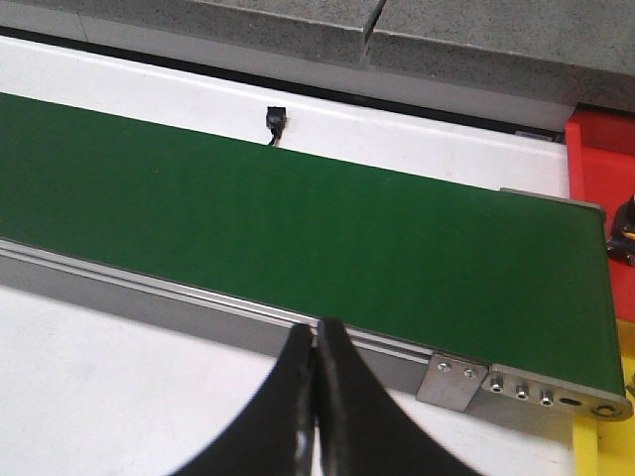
Question: Taking depth into account, what's the distance between the surface at [267, 155] and the red tray at [597, 165] in cm?
Answer: Roughly 34.4 cm

Question: At what distance from the camera does the red tray at [597, 165] appear in cm?
Answer: Roughly 50.4 cm

Question: The surface at [43, 224]: more than 10 cm from the lens or not? Yes or no?
Answer: Yes

Question: From where this photo was taken, how far away is the surface at [320, 441] in cm?
Answer: Roughly 10.1 cm

Question: Which is at less depth: the surface at [549, 432] or the surface at [267, 155]?
Answer: The surface at [549, 432]

